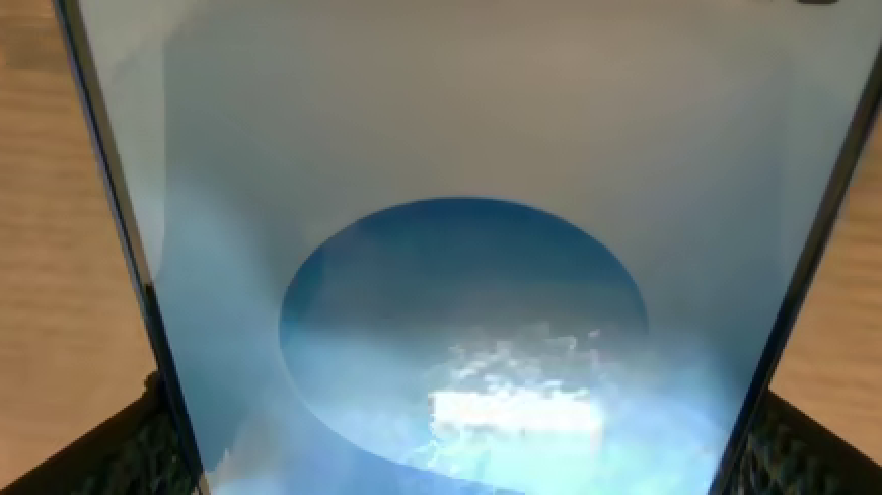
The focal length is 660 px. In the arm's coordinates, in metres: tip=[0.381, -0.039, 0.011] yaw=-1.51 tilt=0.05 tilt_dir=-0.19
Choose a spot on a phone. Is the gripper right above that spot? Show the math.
Phone: pixel (481, 122)
Spot straight below the gripper: (458, 428)
Error right in the image ≈ 0.002 m
Error up in the image ≈ 0.047 m
Image right, in the arm's axes = (cos(yaw), sin(yaw)) = (cos(-1.51), sin(-1.51)) = (0.061, -0.998)
Image up, in the arm's axes = (-sin(yaw), cos(yaw)) = (0.998, 0.061)
Move = error right × image right + error up × image up = 0.002 × (0.061, -0.998) + 0.047 × (0.998, 0.061) = (0.047, 0.001) m
Target = tip + move = (0.381, -0.039) + (0.047, 0.001) = (0.428, -0.038) m
Distance to move = √(0.047² + 0.001²) = 0.047 m
Lined up (within 0.02 m)? 0.047 ≥ 0.02, so no
